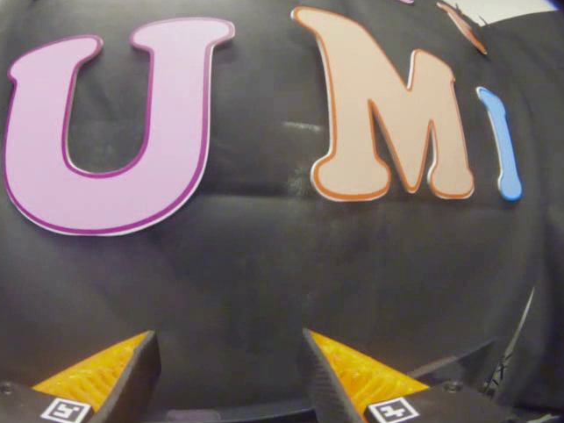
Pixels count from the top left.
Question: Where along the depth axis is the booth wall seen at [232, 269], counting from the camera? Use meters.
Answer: 0.300 meters from the camera.

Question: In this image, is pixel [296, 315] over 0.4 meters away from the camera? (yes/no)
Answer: no

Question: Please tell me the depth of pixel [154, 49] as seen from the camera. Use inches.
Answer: 10.6 inches.

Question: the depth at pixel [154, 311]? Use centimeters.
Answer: Depth: 27.7 centimeters.

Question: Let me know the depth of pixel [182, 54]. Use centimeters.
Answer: The camera is 27.8 centimeters from pixel [182, 54].

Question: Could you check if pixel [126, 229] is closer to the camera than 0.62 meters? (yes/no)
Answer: yes

